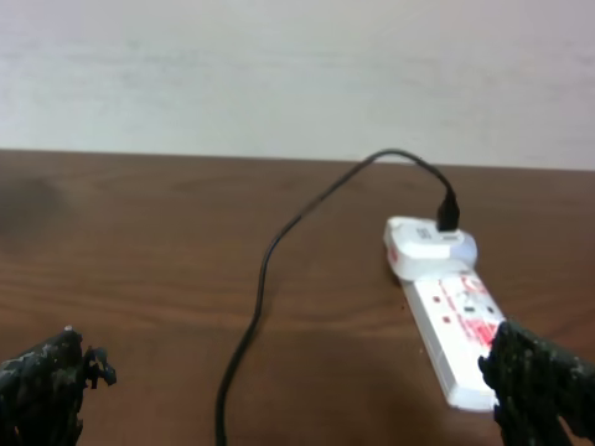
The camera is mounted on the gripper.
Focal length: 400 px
how far forward must the claw go to be level with the white adapter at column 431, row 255 Answer: Around 22.1 cm to go.
I'm aiming for the white adapter: left or right from here? Answer: right
